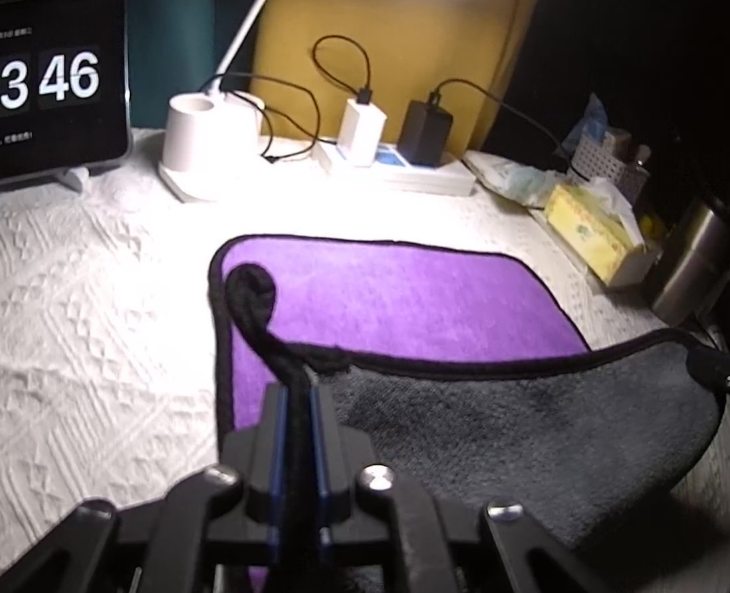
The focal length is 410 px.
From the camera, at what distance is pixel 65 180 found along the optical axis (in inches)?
11.05

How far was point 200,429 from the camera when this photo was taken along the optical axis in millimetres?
180

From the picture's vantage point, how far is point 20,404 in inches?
5.75

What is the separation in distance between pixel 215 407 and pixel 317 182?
271 millimetres

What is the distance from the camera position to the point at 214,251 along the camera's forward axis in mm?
278

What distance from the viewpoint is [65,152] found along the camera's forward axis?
0.889 ft

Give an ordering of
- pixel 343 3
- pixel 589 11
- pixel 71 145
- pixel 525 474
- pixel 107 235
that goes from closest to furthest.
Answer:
pixel 525 474 < pixel 107 235 < pixel 71 145 < pixel 343 3 < pixel 589 11

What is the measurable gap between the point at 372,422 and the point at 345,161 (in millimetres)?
331

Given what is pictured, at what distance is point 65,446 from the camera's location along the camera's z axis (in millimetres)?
144

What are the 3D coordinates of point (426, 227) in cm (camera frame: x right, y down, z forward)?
(6.1, -6.7, 39.6)

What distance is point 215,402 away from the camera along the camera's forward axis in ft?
0.633

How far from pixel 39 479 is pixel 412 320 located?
0.802ft

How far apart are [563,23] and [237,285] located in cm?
59.6

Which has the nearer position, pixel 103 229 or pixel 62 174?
pixel 103 229

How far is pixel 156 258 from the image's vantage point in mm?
253

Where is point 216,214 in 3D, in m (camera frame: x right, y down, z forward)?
(-0.118, -0.067, 0.311)

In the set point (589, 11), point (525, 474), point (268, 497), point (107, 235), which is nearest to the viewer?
point (268, 497)

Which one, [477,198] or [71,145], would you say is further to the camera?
[477,198]

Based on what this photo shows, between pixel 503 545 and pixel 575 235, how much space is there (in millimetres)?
425

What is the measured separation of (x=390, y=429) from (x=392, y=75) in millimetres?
402

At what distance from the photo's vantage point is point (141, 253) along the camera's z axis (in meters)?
0.251

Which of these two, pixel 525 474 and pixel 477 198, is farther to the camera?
pixel 477 198

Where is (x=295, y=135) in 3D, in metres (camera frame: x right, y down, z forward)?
(-0.076, -0.187, 0.443)
